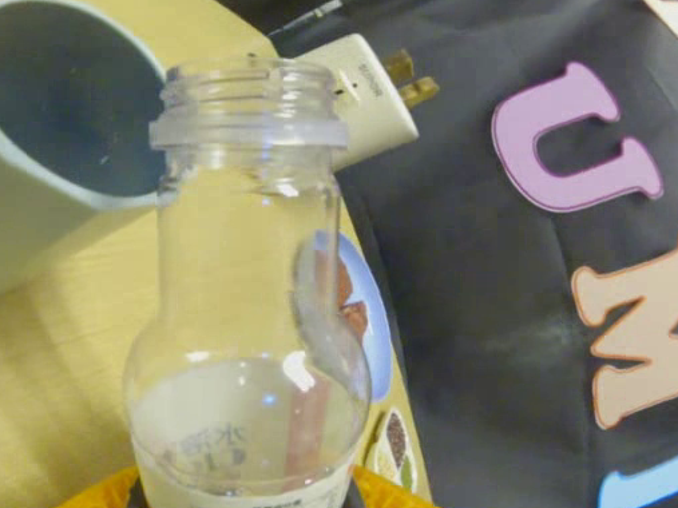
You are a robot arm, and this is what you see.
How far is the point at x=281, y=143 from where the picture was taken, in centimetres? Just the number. 8
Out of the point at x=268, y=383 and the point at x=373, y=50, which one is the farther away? point at x=373, y=50
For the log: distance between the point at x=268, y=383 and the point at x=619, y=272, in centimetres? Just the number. 85
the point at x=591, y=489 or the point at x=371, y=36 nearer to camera point at x=591, y=489
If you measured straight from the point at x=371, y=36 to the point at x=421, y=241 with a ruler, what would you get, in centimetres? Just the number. 55
